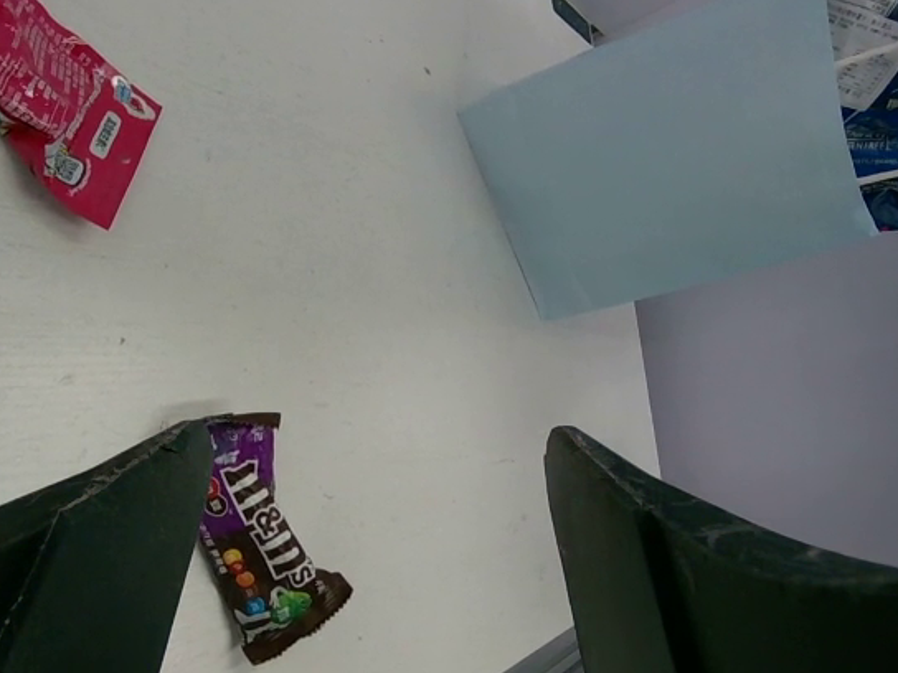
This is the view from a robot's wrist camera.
Question: how far is the pink packet near <20, 75> away from the gripper tips
Use centimetres.
Answer: 22.5 cm

